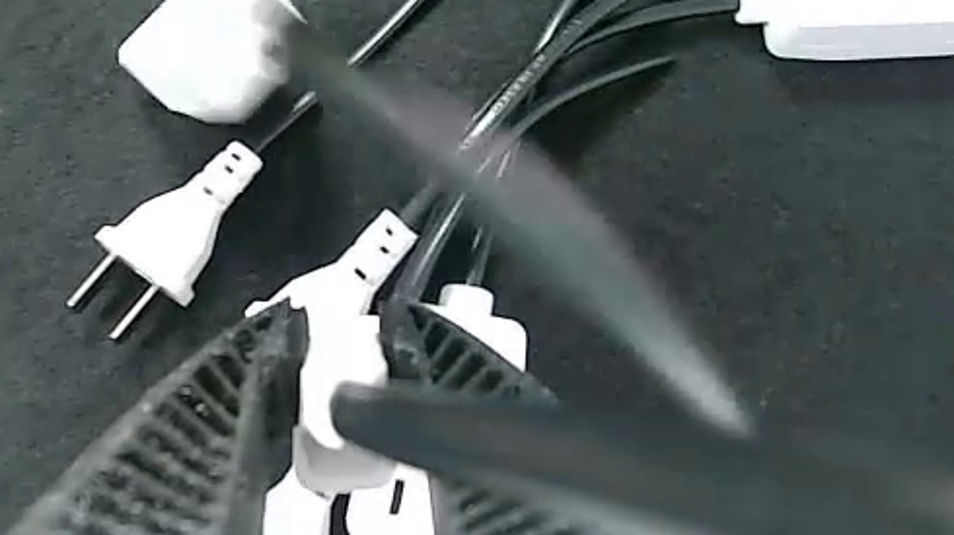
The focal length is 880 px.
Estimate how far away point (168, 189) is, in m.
0.211
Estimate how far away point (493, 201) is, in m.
0.207
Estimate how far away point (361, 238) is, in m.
0.190
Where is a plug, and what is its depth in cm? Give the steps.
Pixel: (164, 242)
Opposite edges: (127, 216), (208, 258)
Size in pixels = sqrt((208 - 127)^2 + (258 - 216)^2) = 91 px
Actual size ≈ 2.0 cm
Distance = focal length * actual size / size in pixels = 880 * 2.0 / 91 = 19.3 cm
